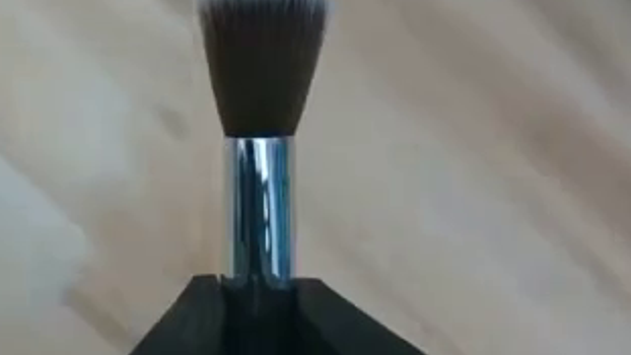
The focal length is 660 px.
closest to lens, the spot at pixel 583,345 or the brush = brush
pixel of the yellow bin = Not found
